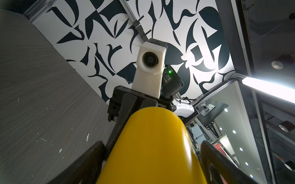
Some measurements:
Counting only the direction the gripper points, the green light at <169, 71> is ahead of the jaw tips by 16.1 centimeters.
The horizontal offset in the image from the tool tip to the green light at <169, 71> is 4.4 centimeters to the right.
